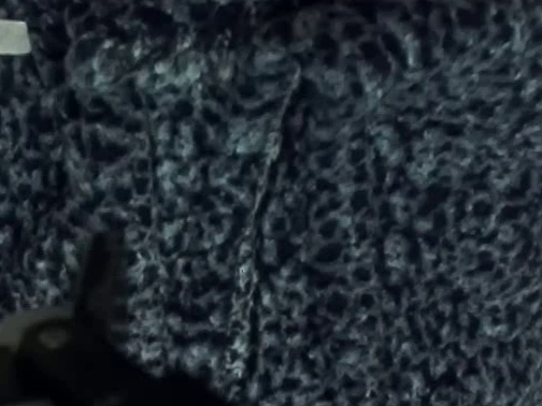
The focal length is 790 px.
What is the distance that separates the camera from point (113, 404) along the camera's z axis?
0.091 meters

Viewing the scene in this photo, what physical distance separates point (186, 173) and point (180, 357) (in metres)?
0.081

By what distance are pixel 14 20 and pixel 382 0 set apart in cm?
15.3

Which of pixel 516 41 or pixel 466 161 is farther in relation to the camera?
pixel 466 161

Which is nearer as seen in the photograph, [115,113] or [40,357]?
[40,357]

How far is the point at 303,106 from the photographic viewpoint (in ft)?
0.992

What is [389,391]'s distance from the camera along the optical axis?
34.9cm

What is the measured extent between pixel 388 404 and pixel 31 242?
0.560 feet

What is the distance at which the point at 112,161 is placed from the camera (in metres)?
0.298

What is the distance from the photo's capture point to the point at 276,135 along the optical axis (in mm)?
308

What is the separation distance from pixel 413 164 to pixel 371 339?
77 millimetres

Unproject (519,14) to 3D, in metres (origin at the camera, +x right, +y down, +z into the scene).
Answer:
(0.082, -0.063, 0.272)

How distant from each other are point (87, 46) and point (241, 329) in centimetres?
13.9

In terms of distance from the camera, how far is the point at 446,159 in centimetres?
31.8

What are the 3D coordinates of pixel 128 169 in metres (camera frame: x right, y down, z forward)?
(-0.055, -0.013, 0.301)

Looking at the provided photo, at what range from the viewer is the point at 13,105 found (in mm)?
330

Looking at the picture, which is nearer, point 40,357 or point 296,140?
point 40,357

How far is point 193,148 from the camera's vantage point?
308mm

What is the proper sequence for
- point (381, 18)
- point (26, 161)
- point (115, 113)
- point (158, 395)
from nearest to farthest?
point (158, 395) < point (381, 18) < point (115, 113) < point (26, 161)

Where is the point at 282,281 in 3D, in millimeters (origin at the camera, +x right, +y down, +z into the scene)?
(4, 33, 340)

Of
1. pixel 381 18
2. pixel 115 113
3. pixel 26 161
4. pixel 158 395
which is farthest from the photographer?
pixel 26 161

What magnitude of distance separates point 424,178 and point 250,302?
0.291 ft

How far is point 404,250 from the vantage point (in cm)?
33.3
